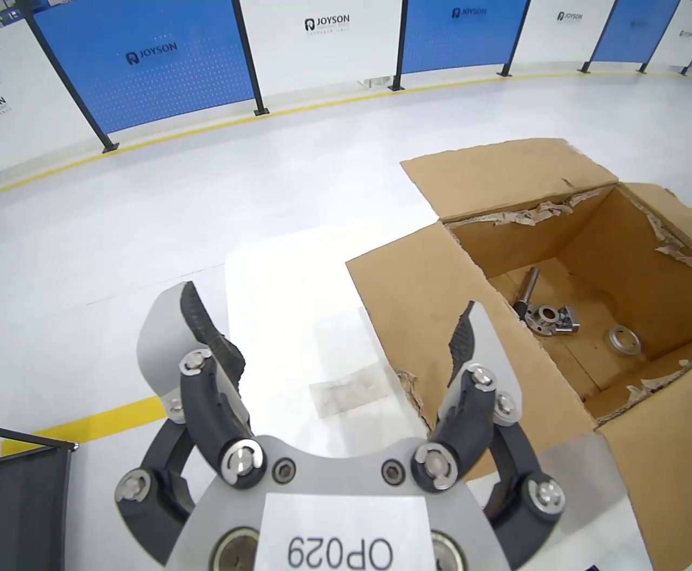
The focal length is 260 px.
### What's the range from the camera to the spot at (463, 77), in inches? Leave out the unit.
106.4

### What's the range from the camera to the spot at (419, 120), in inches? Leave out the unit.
84.8

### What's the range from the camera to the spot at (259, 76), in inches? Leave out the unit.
86.0

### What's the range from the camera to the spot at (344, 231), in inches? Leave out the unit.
20.6

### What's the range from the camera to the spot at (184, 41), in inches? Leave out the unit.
72.3

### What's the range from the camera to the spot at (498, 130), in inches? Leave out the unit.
80.2

